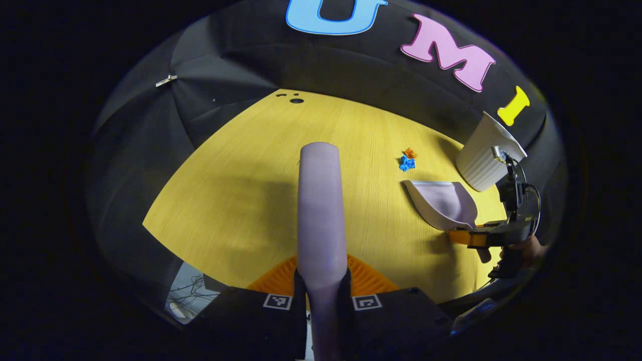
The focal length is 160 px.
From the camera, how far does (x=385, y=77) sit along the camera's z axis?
0.428 m

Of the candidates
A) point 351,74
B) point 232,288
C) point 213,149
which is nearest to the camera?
point 232,288

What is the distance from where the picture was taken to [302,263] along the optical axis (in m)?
0.104

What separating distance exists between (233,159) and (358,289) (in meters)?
0.351

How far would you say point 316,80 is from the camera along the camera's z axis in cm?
51.4

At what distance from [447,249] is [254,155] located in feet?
1.604

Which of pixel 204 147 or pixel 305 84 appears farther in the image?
pixel 305 84

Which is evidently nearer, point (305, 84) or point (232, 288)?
point (232, 288)

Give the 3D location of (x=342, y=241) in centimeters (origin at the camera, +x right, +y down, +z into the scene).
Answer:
(1.7, 5.1, 11.4)

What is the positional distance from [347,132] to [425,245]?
37.6 cm

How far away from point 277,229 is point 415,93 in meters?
0.669

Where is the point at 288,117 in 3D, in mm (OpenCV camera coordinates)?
(-97, -225, 439)

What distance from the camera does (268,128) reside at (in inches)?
15.63

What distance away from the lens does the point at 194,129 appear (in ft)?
1.671

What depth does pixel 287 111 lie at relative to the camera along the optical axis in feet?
1.525

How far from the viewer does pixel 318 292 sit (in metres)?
0.090

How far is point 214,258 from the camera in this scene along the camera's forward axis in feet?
0.612

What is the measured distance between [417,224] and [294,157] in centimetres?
30.6

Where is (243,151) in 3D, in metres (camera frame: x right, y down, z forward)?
(-0.180, -0.084, 0.333)

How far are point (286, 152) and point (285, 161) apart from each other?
0.103 feet

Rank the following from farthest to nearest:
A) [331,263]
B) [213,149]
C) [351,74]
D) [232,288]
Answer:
[351,74] → [213,149] → [331,263] → [232,288]

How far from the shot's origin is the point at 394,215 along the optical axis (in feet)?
0.925
